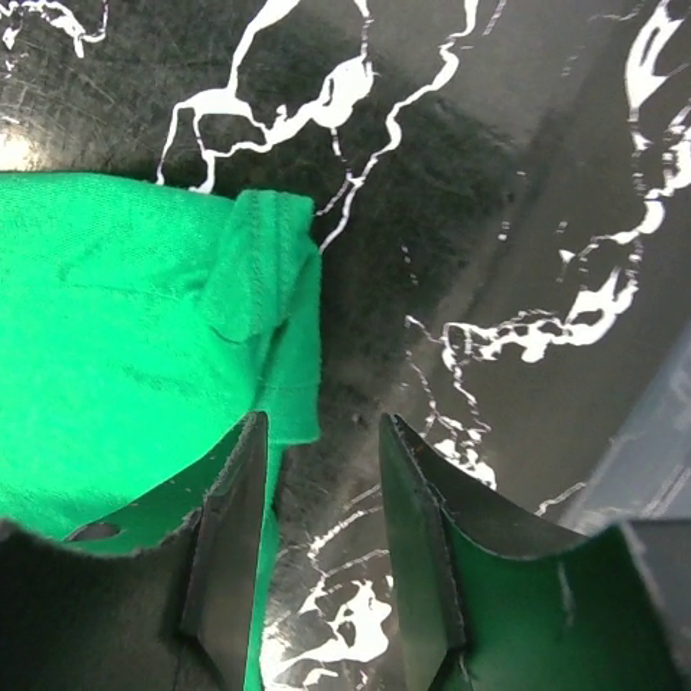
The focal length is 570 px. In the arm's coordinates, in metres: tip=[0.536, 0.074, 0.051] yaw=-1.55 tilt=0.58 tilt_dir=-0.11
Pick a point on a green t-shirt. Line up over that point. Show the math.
Green t-shirt: at (64, 330)
Spot straight below the gripper: (317, 400)
Error right in the picture ≈ -0.072 m
Error up in the picture ≈ 0.021 m
Picture right, in the arm's axes = (cos(yaw), sin(yaw)) = (cos(-1.55), sin(-1.55)) = (0.021, -1.000)
Picture up, in the arm's axes = (-sin(yaw), cos(yaw)) = (1.000, 0.021)
Move = error right × picture right + error up × picture up = -0.072 × (0.021, -1.000) + 0.021 × (1.000, 0.021) = (0.019, 0.072) m
Goal = tip + move = (0.536, 0.074) + (0.019, 0.072) = (0.555, 0.146) m
Distance to move = √(0.019² + 0.072²) = 0.074 m
Lined up to begin with (within 0.02 m)? 0.074 ≥ 0.02, so no
